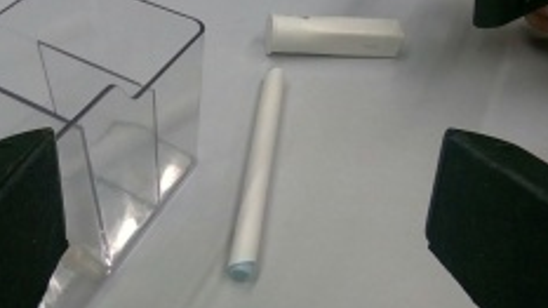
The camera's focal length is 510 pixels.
Is a finger opening of 6 centimetres too small for the cap at (332, 36)? nope
Relative to where the cap at (332, 36) is in the frame, is the barrel up or down? down
